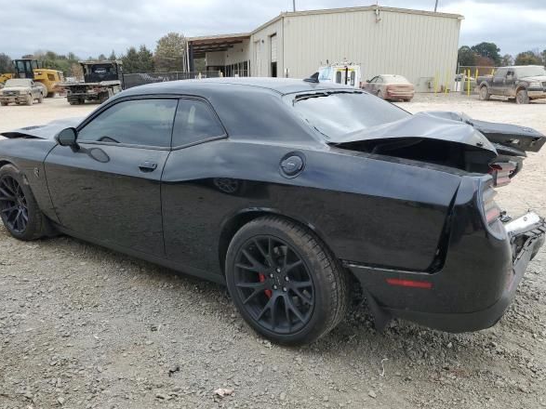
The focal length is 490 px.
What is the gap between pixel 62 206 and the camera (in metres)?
3.90

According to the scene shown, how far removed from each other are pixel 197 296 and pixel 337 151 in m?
1.54

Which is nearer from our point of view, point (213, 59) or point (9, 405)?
point (9, 405)

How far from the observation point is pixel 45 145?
4.04 metres

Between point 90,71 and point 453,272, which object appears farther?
point 90,71

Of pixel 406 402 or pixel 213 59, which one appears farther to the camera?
pixel 213 59

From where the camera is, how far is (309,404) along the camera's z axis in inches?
91.5

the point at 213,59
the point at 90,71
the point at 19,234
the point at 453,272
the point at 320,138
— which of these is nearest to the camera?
the point at 453,272

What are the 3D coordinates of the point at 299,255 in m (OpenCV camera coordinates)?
(0.14, 0.27, 2.55)

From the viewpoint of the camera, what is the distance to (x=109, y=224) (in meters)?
3.56

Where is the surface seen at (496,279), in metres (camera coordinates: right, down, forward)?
(1.01, 0.34, 2.21)

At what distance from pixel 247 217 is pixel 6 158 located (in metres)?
2.71

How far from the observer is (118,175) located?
3.34 meters

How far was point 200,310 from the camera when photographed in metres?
3.22

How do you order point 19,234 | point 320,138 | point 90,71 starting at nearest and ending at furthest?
point 320,138
point 19,234
point 90,71

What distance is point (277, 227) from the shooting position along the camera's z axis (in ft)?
8.54

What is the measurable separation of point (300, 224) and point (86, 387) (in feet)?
4.48

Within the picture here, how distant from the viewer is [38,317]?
10.2ft

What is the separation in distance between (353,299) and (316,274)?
86 cm

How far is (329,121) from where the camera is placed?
2937 millimetres

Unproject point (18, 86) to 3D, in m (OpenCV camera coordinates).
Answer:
(-14.81, -6.84, 27.90)

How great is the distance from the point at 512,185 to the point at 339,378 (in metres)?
4.96

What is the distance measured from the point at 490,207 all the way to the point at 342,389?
3.72 ft
